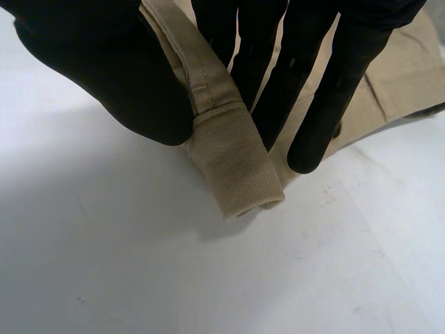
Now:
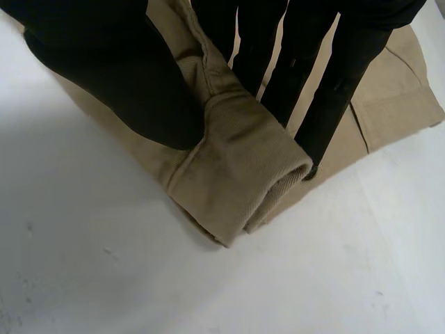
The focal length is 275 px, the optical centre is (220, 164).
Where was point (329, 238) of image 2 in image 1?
[331, 301]
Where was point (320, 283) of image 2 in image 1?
out of view
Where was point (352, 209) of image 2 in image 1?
[356, 254]
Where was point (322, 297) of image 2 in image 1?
out of view
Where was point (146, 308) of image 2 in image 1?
out of view
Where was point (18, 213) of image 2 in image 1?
out of view
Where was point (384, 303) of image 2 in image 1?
out of view
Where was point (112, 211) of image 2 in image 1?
out of view
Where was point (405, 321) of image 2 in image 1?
out of view
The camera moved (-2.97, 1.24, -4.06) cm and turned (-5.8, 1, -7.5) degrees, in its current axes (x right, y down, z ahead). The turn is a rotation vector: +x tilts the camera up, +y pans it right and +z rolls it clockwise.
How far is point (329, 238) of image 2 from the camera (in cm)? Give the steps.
Match in image 1: (331, 301)
Lens distortion: small
Without the rotation = (331, 301) rotated by (5.8, -1, 7.5) degrees = (305, 279)
Parallax in y = 279 - 238 = 41 px
Pixels from centre = 279 - 164 = 115 px
Depth = (focal length × move down - pixels from centre × move ahead) / parallax = (275 × 1.24 - 115 × (-4.06)) / 41 = (341 - (-466.9)) / 41 = 807.9 / 41 = 19.7 cm
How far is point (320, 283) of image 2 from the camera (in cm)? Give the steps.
Match in image 1: out of view, so can't triangulate
Depth by eye ≈ 17.5 cm
